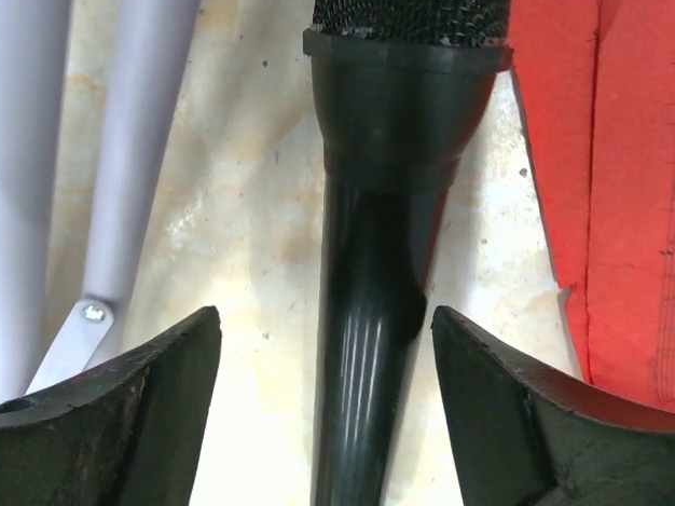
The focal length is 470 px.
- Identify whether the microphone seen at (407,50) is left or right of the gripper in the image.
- right
